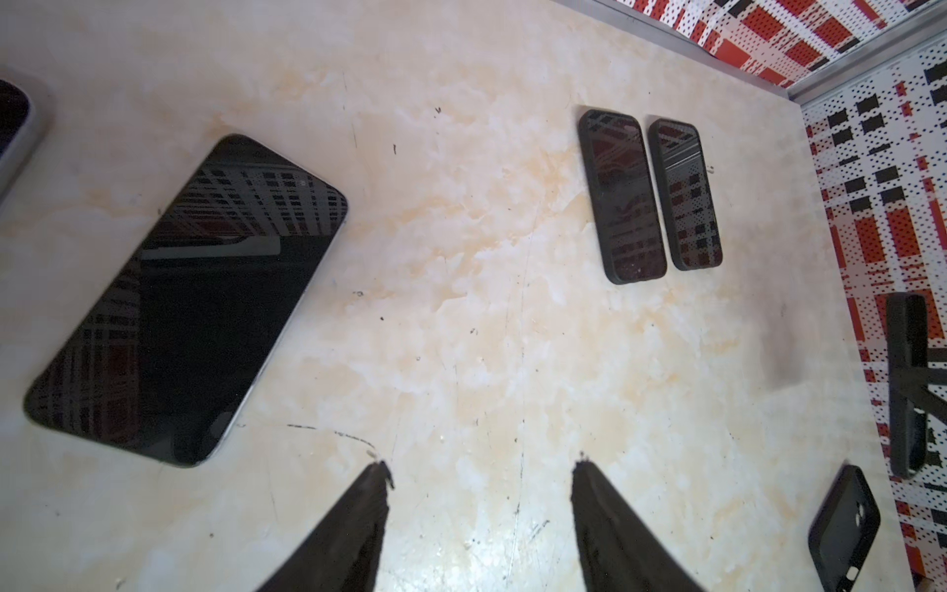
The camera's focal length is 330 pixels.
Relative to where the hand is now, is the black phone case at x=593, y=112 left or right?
right
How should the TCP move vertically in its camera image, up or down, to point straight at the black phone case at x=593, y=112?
up
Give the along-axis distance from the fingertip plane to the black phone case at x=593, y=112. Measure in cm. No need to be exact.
28 cm
